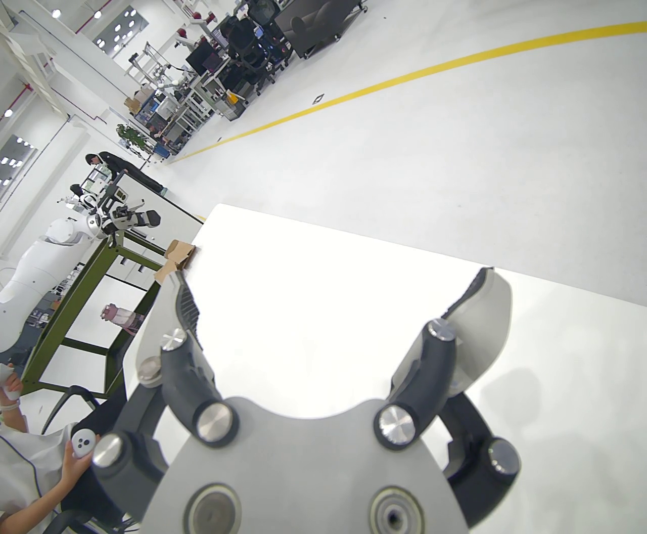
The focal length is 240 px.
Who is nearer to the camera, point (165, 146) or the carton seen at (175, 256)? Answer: the carton seen at (175, 256)
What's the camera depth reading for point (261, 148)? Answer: 2.54 m
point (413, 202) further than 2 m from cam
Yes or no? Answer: no
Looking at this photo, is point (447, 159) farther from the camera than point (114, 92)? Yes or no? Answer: no
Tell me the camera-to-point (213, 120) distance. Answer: 4.32 m
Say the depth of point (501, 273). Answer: 0.22 m
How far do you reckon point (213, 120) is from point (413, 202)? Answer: 4.55 m
